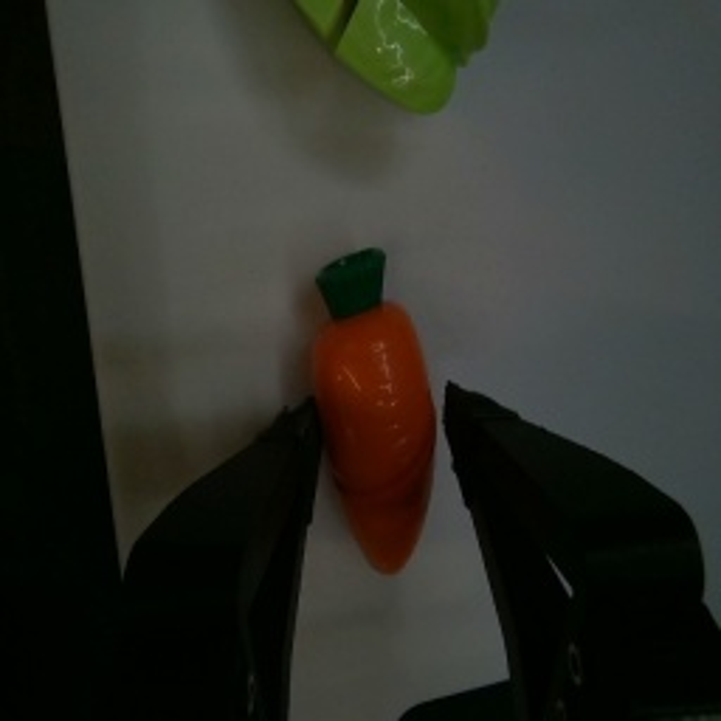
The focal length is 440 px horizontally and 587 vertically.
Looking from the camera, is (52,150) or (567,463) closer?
(567,463)

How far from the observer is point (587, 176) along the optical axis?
162 mm

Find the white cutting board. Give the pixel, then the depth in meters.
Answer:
(592, 254), 0.168 meters

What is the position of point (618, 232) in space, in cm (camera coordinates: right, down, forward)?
(9.9, -3.7, 16.9)

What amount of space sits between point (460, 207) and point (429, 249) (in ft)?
0.050

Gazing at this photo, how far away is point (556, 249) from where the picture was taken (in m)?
0.164

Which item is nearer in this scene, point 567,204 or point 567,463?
point 567,463

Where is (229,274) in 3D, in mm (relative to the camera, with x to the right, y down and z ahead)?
(-42, -21, 142)

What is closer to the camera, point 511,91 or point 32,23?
point 32,23

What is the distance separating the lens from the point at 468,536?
17.5 cm

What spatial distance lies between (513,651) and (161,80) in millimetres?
150

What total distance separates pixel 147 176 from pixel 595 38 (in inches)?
6.17

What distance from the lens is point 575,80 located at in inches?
6.15

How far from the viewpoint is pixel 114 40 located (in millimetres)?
127

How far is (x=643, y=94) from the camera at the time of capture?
16.3 cm

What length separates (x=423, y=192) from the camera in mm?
151

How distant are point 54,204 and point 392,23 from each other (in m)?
0.104

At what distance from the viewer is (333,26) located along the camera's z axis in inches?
3.90

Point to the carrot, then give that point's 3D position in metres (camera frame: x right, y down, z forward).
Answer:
[373, 423], at (0.004, 0.013, 0.124)
